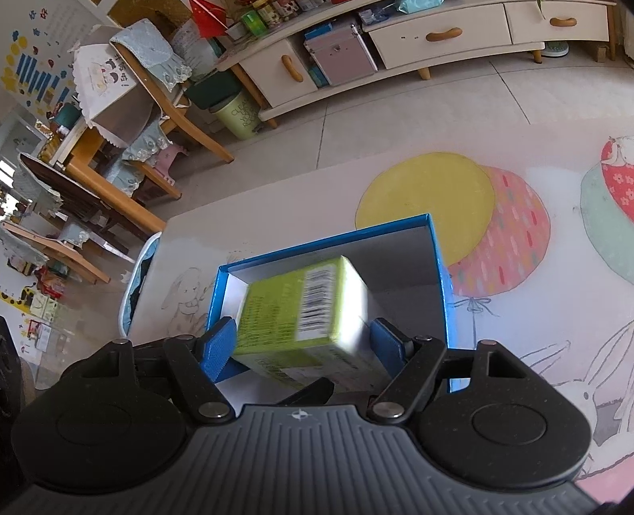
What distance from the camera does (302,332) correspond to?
126 mm

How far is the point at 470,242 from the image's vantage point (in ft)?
0.776

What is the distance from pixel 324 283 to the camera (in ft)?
0.440

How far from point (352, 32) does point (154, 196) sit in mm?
1526

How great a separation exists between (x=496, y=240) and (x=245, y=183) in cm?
121.5

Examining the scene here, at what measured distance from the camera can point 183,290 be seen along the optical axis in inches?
15.82

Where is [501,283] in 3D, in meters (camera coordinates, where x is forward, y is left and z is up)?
(0.208, -0.149, -0.022)

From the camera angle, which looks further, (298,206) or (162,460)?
(298,206)

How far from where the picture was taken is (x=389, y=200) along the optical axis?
300mm

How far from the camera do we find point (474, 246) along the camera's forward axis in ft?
0.764

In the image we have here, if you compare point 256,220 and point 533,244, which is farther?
point 256,220

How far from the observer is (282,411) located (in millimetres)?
57

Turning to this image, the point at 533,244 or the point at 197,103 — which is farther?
the point at 197,103

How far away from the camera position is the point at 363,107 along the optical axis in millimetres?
1136

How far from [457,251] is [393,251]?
8.4 centimetres

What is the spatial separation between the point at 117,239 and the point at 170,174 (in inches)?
23.50

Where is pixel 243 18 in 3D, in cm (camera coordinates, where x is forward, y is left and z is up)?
(94.2, 30.0, 102.0)

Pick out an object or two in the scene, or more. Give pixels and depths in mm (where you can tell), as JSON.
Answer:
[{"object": "open blue box", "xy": [443, 286]}, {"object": "play mat", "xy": [517, 130], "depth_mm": 252}]
